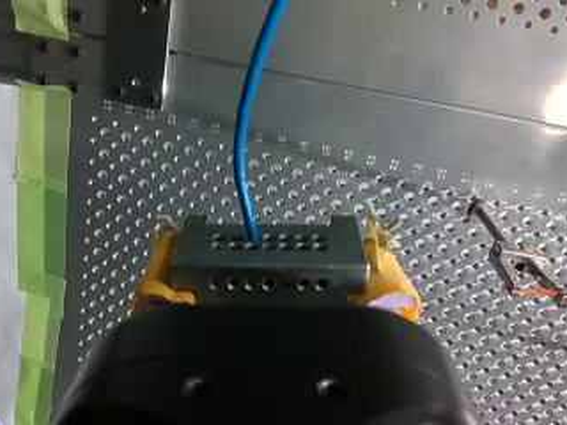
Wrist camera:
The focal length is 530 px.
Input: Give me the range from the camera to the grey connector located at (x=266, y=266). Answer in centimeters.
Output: 11.7 cm.
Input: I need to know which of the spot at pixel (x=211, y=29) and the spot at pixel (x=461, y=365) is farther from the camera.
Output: The spot at pixel (x=461, y=365).
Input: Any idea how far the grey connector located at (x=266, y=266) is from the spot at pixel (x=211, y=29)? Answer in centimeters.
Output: 36.7 cm.
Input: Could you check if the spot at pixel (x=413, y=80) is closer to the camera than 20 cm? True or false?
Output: False.
